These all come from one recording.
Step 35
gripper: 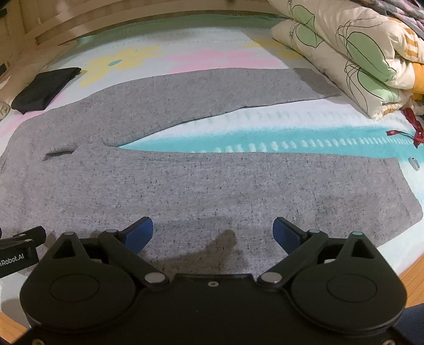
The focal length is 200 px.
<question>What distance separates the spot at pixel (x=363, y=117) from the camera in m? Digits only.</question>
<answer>0.315</answer>
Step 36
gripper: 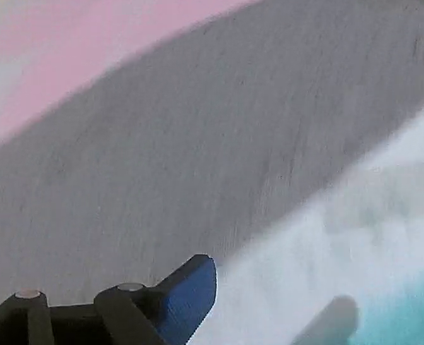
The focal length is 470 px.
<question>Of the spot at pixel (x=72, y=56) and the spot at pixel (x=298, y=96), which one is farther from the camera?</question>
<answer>spot at pixel (x=72, y=56)</answer>
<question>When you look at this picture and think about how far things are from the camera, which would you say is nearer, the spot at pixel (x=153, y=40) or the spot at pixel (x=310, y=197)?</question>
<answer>spot at pixel (x=310, y=197)</answer>
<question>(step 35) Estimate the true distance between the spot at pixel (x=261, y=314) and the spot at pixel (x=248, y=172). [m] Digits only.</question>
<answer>0.207</answer>
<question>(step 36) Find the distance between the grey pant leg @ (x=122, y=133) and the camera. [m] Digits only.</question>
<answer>0.283</answer>
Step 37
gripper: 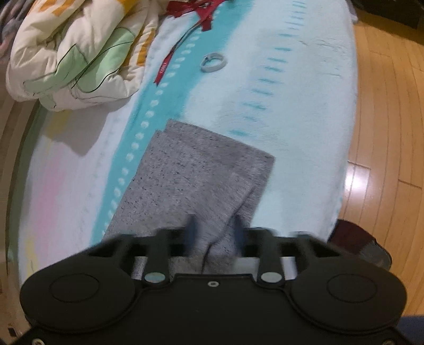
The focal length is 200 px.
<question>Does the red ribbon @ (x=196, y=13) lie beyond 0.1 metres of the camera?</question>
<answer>yep</answer>
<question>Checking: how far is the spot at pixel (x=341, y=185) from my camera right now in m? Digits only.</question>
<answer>0.150</answer>
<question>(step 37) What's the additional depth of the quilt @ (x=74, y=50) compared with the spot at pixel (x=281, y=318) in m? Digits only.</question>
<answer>0.135</answer>
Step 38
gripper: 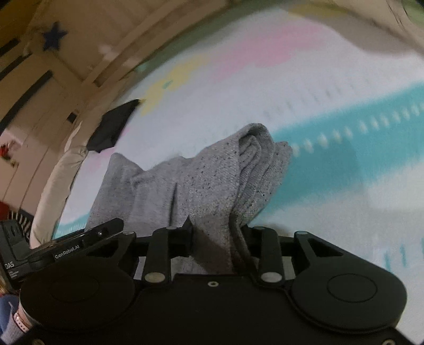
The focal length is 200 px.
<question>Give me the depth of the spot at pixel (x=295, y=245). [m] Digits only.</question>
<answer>0.085</answer>
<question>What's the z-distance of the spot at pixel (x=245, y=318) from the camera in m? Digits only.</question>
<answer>0.041</answer>
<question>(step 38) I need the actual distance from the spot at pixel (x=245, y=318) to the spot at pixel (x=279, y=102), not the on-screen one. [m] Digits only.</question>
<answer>0.265</answer>
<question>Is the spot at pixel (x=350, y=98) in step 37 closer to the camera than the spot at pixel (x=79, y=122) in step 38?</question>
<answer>yep</answer>
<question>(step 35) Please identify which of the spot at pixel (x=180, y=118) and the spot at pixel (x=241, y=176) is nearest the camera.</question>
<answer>spot at pixel (x=241, y=176)</answer>
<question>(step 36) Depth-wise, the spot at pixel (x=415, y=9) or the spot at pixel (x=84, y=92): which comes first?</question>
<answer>spot at pixel (x=415, y=9)</answer>
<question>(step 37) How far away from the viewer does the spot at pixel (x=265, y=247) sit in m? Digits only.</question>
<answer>0.076</answer>
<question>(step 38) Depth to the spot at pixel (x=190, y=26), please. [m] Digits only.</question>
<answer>0.829</answer>
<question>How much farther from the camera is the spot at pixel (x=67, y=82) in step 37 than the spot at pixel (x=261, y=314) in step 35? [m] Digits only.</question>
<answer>0.175</answer>
